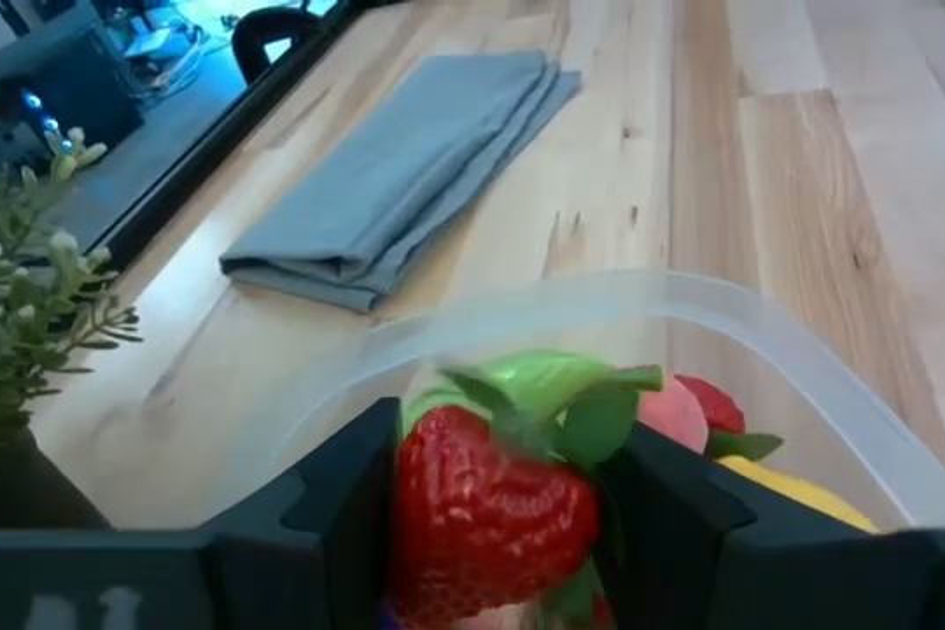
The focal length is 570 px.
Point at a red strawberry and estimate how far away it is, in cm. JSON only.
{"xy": [497, 522], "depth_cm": 7.7}
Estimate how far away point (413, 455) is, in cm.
8.5
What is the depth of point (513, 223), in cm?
29.5
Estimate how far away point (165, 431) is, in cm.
25.7
